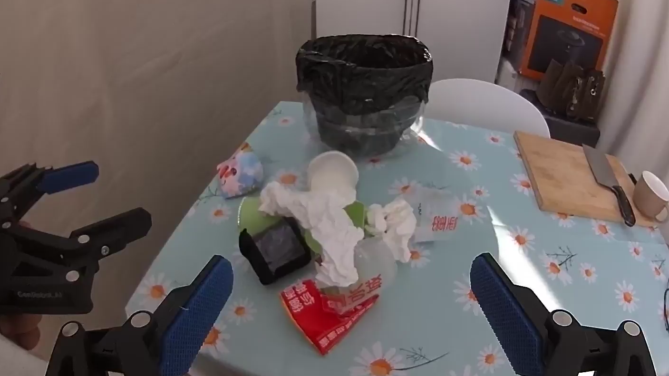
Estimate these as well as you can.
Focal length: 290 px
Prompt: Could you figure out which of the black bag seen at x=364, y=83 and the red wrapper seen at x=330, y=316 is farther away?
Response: The black bag

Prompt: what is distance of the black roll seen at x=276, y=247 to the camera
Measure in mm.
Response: Around 334 mm

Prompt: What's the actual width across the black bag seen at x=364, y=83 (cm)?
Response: Around 19.4 cm

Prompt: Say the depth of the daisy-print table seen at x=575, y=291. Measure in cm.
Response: Around 31.4 cm

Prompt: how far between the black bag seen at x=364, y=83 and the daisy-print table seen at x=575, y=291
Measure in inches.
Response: Around 17.8 in

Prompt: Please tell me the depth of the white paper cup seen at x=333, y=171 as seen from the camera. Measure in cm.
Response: Around 39.3 cm

